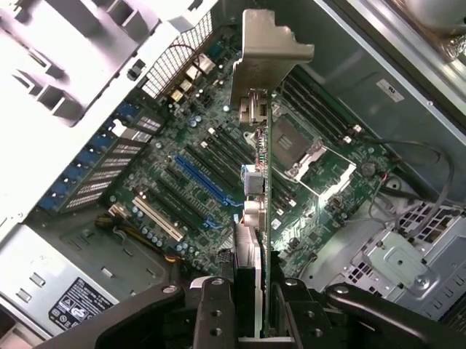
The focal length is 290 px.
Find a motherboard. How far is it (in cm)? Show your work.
Pixel: (180, 193)
Edges: (161, 99), (325, 243)
Size in the image = sqrt((325 - 161)^2 + (243 - 99)^2) = 218 px
Real size ≈ 30.2 cm
Distance from the camera = focal length * real size / size in the image = 290 * 30.2 / 218 = 40.2 cm
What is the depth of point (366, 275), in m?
0.39
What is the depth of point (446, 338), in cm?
7.5
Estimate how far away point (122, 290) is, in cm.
28.4
